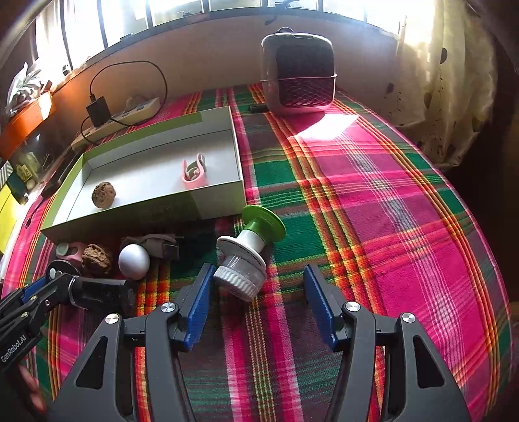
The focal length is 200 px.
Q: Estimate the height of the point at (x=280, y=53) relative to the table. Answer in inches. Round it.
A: About 4 inches.
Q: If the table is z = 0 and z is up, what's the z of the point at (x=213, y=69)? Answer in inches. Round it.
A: About 2 inches.
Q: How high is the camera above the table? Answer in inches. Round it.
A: About 5 inches.
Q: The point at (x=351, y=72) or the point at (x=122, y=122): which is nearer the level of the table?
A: The point at (x=122, y=122).
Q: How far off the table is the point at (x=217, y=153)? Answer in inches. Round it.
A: About 0 inches.
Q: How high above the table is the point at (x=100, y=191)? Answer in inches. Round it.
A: About 1 inch.
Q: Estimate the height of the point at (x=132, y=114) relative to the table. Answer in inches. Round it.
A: About 1 inch.
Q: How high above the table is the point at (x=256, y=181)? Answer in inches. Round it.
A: About 0 inches.
